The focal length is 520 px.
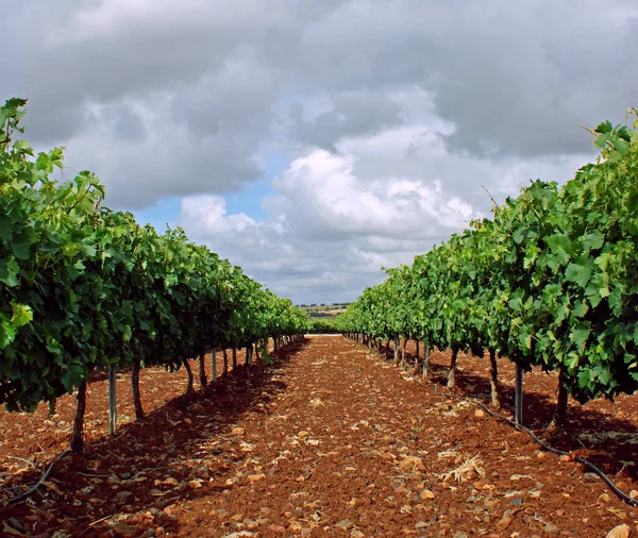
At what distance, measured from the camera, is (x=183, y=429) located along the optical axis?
10.5 m

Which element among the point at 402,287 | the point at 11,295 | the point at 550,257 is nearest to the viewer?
the point at 11,295

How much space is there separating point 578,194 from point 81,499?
7411 millimetres

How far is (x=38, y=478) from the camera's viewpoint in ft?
23.6

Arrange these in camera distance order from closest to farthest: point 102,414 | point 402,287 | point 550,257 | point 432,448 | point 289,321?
1. point 550,257
2. point 432,448
3. point 102,414
4. point 402,287
5. point 289,321

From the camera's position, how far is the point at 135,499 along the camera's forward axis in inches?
262

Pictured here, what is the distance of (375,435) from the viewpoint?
9.87m

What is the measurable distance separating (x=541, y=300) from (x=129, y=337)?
251 inches

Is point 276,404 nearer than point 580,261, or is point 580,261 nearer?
point 580,261

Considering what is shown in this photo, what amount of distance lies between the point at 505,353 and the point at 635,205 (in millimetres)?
5281

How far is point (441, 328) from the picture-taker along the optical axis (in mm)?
14469

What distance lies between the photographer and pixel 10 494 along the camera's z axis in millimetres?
6715

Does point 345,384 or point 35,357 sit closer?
point 35,357

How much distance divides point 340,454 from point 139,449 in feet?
11.4

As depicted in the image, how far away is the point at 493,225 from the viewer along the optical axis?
440 inches

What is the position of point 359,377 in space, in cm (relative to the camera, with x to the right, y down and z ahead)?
(146, 389, 1872)

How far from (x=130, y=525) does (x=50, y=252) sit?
124 inches

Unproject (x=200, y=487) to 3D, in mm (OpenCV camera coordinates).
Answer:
(-1584, 2919, 7012)

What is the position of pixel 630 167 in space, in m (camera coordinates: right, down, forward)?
(3.39, -1.11, 5.73)

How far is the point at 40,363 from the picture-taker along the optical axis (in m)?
5.89

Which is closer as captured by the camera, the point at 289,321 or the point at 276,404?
the point at 276,404

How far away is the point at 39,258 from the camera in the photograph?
5.86m

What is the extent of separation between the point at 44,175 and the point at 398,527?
5.97 meters
